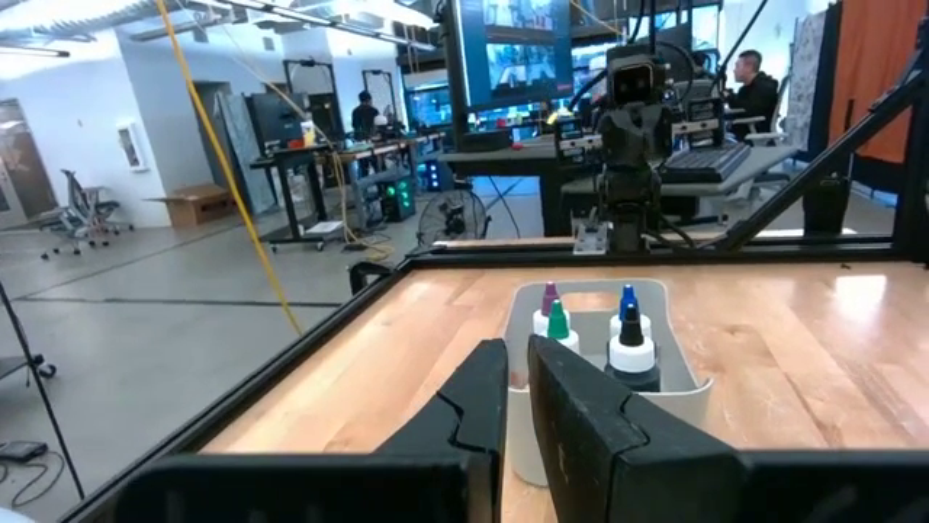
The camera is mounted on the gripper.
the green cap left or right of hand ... Right.
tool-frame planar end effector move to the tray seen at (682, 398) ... Right by 113 millimeters / down by 108 millimeters.
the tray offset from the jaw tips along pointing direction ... 132 millimeters.
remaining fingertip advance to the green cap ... 178 millimeters.
